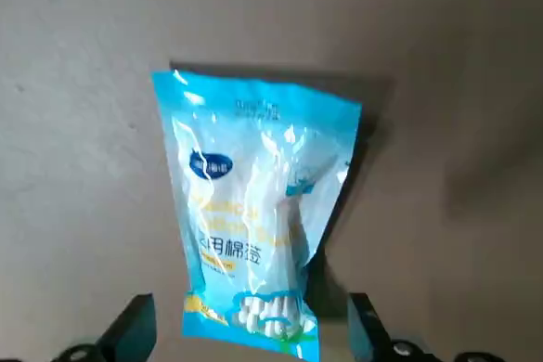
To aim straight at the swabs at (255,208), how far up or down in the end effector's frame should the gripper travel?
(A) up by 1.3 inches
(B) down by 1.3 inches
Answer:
A
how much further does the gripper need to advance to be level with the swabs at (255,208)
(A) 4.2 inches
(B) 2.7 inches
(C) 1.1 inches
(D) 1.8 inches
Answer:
C
